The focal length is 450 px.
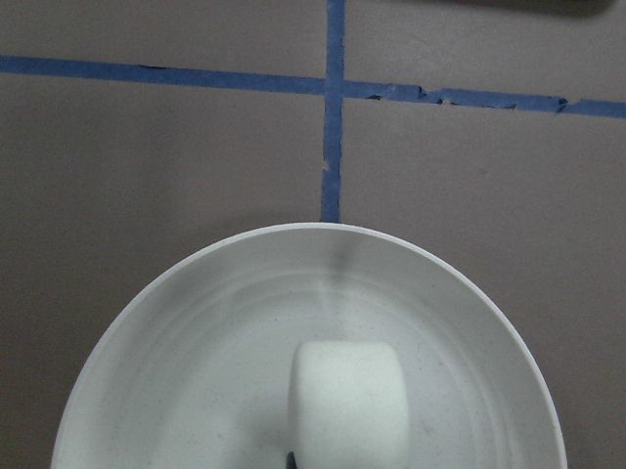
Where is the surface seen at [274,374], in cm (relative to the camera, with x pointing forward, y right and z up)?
(20.4, -1.8, -6.2)

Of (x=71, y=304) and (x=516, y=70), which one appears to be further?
(x=516, y=70)

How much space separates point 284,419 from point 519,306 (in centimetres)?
12.6

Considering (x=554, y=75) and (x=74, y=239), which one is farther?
(x=554, y=75)

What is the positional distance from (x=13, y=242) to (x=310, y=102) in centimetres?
16.1

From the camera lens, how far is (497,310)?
0.19 m

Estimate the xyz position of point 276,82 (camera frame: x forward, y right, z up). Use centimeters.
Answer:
(24.2, -2.0, 8.2)

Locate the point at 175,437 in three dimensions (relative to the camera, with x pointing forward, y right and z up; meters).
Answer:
(0.195, -0.059, -0.086)

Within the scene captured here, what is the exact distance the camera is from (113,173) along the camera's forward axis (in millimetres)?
225

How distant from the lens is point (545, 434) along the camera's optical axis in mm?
187

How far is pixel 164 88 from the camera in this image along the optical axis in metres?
0.24

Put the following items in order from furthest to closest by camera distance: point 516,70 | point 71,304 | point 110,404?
point 516,70 → point 71,304 → point 110,404

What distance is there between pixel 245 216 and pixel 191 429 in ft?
0.33

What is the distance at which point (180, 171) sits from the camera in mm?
227

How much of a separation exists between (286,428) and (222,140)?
142mm

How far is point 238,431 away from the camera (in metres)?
0.20

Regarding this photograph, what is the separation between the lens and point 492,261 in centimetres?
22.9

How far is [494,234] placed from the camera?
232mm

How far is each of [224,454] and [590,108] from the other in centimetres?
26.0

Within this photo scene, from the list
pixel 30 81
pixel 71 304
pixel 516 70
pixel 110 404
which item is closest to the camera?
pixel 110 404

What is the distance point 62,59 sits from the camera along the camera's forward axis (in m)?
0.24

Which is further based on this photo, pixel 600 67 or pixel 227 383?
pixel 600 67

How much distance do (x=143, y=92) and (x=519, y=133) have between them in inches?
7.91
